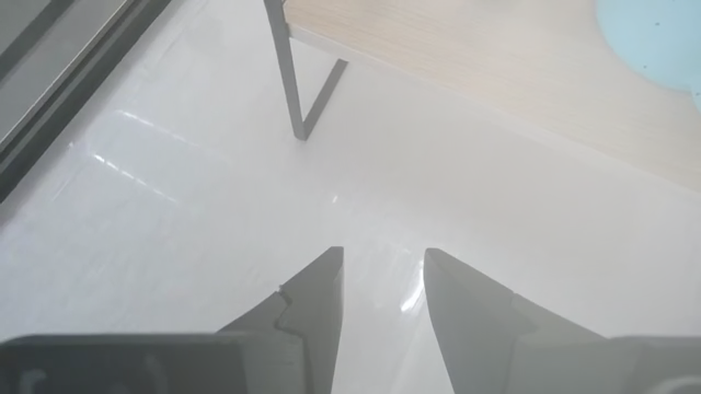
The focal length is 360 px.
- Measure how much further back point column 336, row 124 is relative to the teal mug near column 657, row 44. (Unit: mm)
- 194 millimeters
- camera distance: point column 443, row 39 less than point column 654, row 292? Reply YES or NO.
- YES
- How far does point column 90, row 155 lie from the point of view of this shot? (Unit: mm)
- 331 millimeters
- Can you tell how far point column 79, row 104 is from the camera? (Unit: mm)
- 343 millimeters
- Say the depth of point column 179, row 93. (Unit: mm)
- 363 millimeters
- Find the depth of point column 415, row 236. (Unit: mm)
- 331 millimeters
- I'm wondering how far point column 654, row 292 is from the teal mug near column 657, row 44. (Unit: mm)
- 263 millimeters
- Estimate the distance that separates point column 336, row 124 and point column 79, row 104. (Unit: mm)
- 253 millimeters
